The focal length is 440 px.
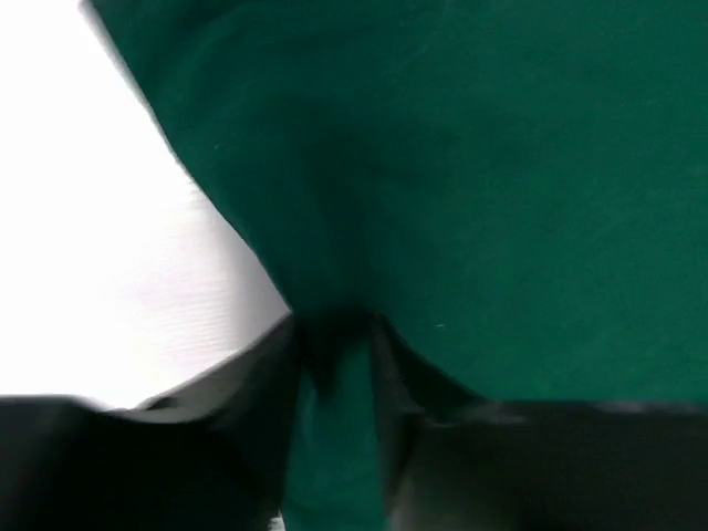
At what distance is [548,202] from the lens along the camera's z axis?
14.6cm

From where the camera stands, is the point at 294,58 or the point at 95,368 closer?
the point at 294,58

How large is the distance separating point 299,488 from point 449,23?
0.174 meters

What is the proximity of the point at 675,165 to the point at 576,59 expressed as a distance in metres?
0.053

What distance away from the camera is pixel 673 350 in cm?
17.2

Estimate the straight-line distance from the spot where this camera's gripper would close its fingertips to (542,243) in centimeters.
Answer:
7.6

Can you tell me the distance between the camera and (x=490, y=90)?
0.130m

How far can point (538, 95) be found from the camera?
5.22 inches

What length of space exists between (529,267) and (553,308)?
2.0 centimetres

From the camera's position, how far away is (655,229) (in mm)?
154

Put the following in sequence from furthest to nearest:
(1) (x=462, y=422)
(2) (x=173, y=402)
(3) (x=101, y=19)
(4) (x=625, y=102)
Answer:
(4) (x=625, y=102), (3) (x=101, y=19), (2) (x=173, y=402), (1) (x=462, y=422)

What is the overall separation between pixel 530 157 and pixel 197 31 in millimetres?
106

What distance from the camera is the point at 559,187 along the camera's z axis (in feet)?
0.474

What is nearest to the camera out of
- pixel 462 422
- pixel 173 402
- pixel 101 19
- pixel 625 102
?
pixel 462 422

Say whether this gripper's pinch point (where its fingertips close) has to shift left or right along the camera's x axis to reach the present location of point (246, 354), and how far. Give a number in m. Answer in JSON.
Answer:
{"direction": "left", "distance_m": 0.020}

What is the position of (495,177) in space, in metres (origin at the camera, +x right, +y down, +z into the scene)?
(0.046, -0.030, 0.140)

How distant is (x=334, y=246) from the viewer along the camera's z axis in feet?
0.467

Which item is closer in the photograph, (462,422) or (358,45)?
(462,422)

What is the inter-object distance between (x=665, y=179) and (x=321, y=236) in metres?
0.119

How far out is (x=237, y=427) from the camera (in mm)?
65

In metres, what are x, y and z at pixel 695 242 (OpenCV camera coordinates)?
(0.126, -0.010, 0.157)

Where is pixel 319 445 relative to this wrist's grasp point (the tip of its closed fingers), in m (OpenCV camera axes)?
(-0.008, 0.051, 0.019)

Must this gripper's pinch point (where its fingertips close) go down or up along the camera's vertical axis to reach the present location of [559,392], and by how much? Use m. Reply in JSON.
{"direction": "down", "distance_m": 0.032}

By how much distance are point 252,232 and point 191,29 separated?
5.8 centimetres

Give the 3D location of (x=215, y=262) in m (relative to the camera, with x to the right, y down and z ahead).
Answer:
(-0.044, -0.003, 0.140)

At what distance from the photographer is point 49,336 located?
145 mm
